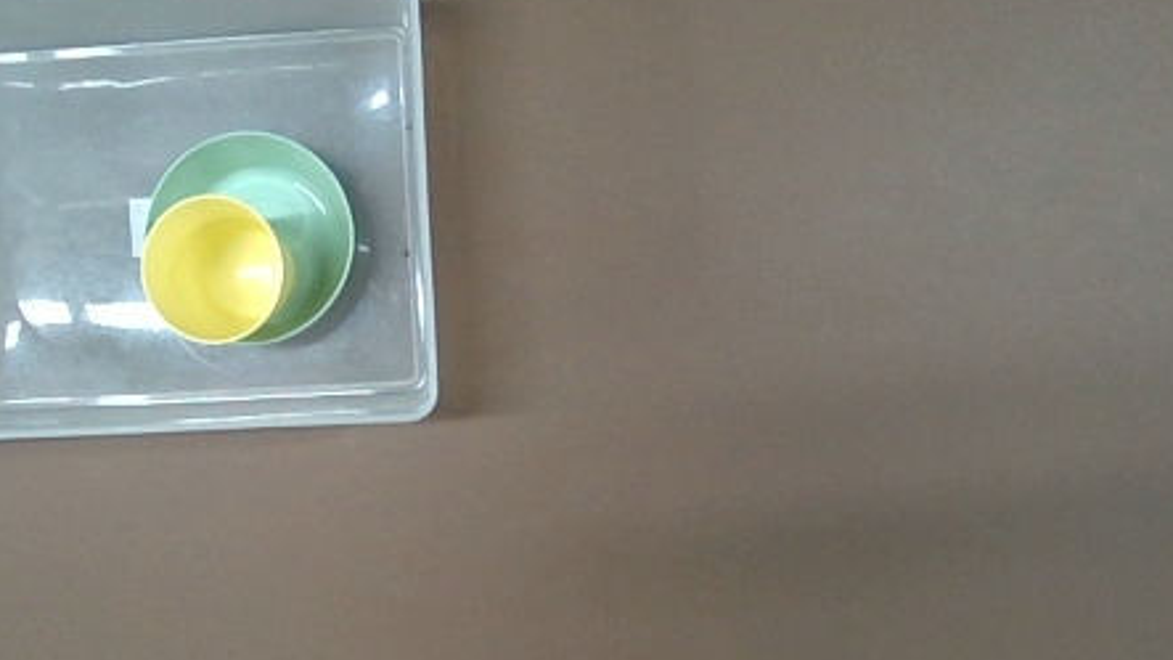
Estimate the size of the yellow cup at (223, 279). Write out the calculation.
Real span ≈ 7.7 cm
Edges: (162, 217), (266, 322)
Span in the image = √((266 - 162)² + (322 - 217)²) = 148 px
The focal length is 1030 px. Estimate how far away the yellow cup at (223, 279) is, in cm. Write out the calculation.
Distance = focal length × real span / span in the image = 1030 × 7.7 / 148 = 53.6 cm
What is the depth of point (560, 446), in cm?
62.2
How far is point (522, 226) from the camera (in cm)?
61.5
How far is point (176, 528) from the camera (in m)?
0.63
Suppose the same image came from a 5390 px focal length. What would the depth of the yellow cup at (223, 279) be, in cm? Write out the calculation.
Distance = focal length × real span / span in the image = 5390 × 7.7 / 148 = 280.4 cm
